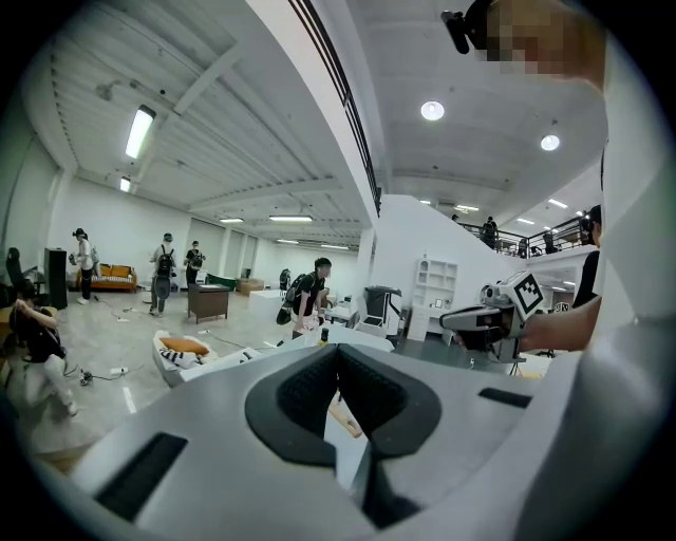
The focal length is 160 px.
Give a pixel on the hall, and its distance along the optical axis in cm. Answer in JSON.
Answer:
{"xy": [306, 302], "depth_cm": 201.3}

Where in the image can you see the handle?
[342,417]

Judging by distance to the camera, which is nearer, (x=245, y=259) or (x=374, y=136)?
(x=374, y=136)

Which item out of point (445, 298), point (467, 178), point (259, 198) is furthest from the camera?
point (467, 178)

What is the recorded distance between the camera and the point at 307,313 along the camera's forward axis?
2097 millimetres

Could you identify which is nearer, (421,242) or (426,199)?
(421,242)

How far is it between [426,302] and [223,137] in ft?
16.185

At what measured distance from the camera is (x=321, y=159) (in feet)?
6.098

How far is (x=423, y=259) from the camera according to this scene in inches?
146.71

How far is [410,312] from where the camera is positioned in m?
3.525

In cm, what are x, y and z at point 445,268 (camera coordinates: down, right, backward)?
(1.2, 269.9, -353.2)

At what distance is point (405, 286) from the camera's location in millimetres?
3870

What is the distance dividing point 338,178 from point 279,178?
4.062ft

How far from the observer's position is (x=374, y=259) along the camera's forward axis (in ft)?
13.929

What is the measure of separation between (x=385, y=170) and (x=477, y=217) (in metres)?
5.726

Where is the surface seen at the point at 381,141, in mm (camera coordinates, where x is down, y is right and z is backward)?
(-3902, 1361, -3999)

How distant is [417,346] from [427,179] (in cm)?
687.5

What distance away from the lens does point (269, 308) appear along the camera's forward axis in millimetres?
3978

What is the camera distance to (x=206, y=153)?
5.515ft
